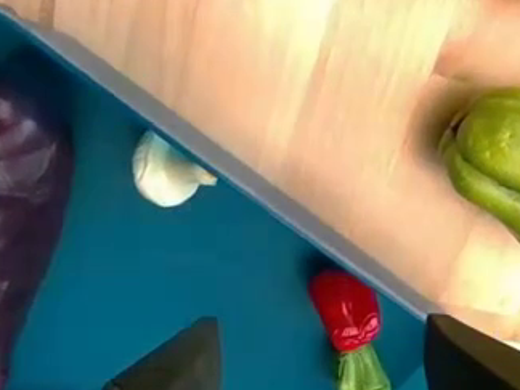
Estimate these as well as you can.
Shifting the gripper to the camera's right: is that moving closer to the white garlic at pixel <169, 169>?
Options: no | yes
no
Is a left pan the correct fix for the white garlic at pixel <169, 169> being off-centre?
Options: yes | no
yes
